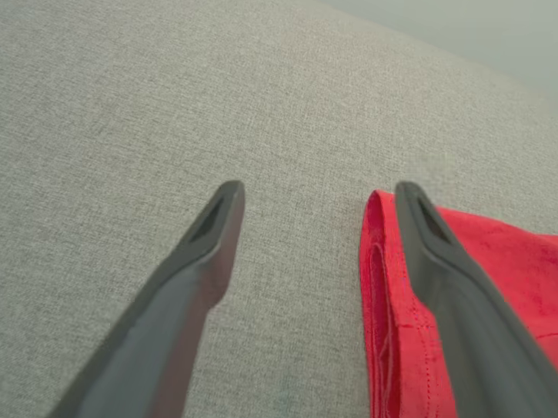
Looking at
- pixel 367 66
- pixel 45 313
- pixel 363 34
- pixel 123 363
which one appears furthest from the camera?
pixel 363 34

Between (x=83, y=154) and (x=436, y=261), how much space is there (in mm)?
182

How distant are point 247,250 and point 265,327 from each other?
3.8cm

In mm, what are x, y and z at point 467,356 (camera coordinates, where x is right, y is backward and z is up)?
(33, -64, -26)

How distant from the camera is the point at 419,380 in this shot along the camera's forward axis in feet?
0.52

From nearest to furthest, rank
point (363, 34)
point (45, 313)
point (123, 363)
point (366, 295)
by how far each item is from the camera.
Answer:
point (123, 363) < point (45, 313) < point (366, 295) < point (363, 34)

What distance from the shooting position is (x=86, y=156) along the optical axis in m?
0.20

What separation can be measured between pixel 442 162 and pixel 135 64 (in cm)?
21.6

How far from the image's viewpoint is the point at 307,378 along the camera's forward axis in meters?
0.17

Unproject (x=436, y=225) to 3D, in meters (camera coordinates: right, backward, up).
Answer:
(0.036, -0.083, -0.004)

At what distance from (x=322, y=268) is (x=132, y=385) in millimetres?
139

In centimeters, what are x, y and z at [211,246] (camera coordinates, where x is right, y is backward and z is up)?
(-1.4, -8.2, -0.8)

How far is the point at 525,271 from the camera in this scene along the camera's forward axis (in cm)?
20.5

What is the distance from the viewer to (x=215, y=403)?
0.17m

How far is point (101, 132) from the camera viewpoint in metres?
0.20

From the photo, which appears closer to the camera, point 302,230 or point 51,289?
point 51,289

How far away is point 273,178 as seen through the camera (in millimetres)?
213

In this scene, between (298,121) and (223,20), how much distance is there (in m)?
0.12

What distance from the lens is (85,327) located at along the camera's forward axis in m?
0.17

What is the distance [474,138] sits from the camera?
0.28 m

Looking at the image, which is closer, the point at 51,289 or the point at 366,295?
the point at 51,289

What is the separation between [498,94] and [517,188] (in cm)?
15.2

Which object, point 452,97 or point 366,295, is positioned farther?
point 452,97
